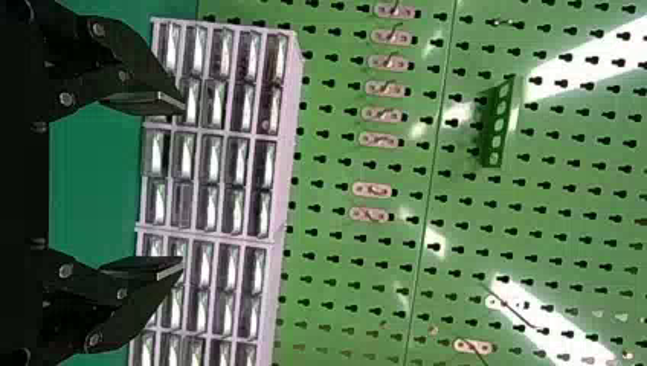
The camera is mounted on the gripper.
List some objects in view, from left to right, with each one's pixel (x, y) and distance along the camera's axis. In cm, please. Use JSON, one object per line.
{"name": "silver metal part", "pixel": [359, 214], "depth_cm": 73.3}
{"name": "silver metal part", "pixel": [366, 139], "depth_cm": 71.9}
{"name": "silver metal part", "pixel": [366, 189], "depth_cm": 72.8}
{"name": "silver metal part", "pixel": [368, 113], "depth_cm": 71.6}
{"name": "silver metal part", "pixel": [388, 63], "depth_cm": 70.7}
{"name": "silver metal part", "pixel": [388, 89], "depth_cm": 70.9}
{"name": "silver metal part", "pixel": [402, 38], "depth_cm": 70.3}
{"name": "silver metal part", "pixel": [461, 345], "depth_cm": 75.2}

